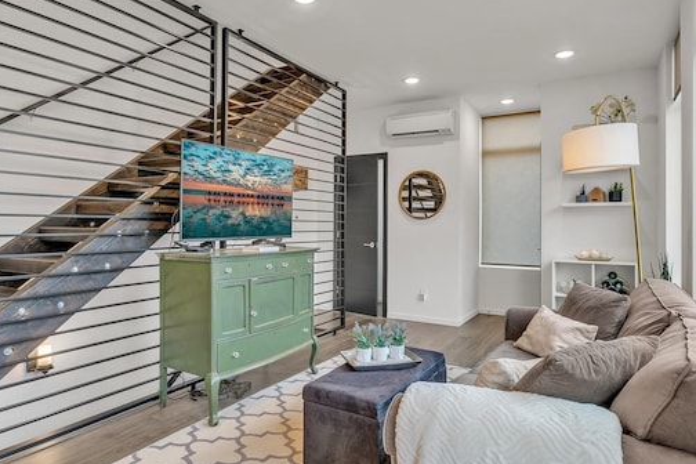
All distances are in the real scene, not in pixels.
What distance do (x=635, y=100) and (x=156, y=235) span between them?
180 inches

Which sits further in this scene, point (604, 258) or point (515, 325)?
point (604, 258)

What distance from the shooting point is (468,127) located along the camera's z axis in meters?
5.61

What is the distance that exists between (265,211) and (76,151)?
144 cm

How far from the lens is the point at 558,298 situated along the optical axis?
4.96 m

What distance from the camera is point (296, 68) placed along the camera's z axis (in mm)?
4314

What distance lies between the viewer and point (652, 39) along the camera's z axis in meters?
3.85

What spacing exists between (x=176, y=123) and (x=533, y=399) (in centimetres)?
351

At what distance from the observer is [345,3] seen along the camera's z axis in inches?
123

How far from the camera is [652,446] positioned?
1.18 metres

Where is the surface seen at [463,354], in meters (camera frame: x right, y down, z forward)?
(1.02, 1.10, 4.17)

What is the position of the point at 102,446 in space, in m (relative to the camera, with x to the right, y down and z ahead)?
(-1.30, 1.14, 2.35)

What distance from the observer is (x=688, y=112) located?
2.72 meters

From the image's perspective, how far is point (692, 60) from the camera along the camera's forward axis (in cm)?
264

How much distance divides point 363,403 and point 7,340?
5.95ft

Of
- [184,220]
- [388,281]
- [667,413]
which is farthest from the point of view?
[388,281]

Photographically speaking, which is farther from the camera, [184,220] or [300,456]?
[184,220]

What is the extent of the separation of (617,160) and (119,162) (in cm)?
363

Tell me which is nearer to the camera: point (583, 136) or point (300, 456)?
point (300, 456)

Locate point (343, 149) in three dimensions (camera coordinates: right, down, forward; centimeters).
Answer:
(-6, -87, 489)

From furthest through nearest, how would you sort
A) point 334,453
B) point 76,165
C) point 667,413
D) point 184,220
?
point 76,165, point 184,220, point 334,453, point 667,413

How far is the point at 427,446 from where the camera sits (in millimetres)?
1309

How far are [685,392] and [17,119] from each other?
11.6 feet
